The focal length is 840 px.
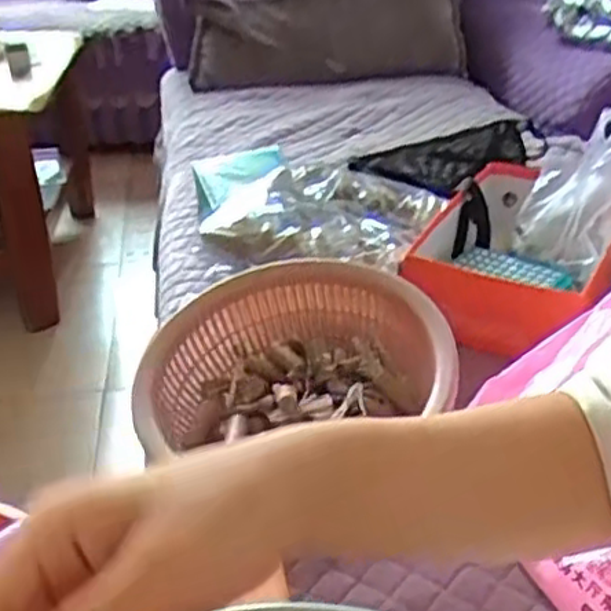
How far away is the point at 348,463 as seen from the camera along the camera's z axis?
29.9cm

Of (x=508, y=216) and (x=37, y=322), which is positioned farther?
(x=37, y=322)

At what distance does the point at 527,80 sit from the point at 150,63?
3.314 ft

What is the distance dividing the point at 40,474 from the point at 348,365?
3.651ft

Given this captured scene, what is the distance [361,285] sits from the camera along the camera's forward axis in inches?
32.53

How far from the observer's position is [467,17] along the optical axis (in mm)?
1814

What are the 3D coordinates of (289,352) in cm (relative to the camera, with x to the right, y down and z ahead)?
(-1.6, 4.7, 82.4)

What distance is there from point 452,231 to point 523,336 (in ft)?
0.587

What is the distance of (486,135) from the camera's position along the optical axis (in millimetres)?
1206

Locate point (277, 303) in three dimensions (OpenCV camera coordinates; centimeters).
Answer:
(-2.8, -0.2, 83.5)

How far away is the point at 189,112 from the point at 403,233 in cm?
79.1

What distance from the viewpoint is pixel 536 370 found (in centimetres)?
75.4

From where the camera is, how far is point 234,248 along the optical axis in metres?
0.923

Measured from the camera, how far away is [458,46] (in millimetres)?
1790

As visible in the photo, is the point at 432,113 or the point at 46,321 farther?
the point at 46,321

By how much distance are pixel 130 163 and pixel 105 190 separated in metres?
0.129

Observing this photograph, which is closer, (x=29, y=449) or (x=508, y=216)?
(x=508, y=216)

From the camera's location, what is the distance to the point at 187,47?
5.298 ft

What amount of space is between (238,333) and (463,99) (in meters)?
0.908

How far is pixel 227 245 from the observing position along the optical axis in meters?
0.921

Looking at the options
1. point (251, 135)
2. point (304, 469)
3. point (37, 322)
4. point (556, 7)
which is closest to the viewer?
point (304, 469)

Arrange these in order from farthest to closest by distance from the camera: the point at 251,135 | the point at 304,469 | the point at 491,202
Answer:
the point at 251,135
the point at 491,202
the point at 304,469

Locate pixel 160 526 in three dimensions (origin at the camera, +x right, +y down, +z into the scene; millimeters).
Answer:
(-42, 64, 240)
